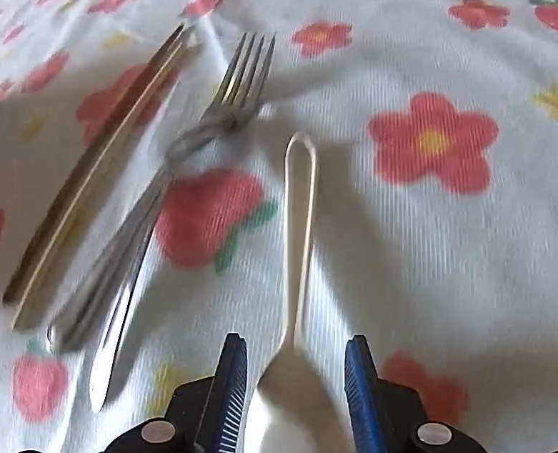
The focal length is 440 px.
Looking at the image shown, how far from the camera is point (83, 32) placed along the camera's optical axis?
0.331 m

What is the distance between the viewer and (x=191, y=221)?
0.597 feet

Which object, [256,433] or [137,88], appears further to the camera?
[137,88]

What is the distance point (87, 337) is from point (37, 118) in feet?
0.612

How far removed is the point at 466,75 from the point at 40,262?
0.226 metres

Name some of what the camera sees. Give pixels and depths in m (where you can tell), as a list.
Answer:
- white plastic spoon [298, 359]
- metal fork [219, 108]: 0.216 m

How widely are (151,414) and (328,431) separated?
6.6 centimetres

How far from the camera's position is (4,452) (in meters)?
0.145

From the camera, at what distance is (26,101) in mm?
293

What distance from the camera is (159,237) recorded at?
182mm

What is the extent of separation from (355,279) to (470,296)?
4.0 centimetres

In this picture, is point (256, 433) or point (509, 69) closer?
point (256, 433)

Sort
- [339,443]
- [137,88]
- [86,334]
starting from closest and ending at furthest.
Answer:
[339,443], [86,334], [137,88]

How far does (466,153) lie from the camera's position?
0.546 feet

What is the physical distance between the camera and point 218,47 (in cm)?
25.1

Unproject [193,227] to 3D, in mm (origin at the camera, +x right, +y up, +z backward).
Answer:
(-35, 0, -180)

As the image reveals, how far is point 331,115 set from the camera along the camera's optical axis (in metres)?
0.195

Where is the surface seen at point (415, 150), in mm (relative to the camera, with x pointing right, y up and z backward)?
(56, 32, -173)
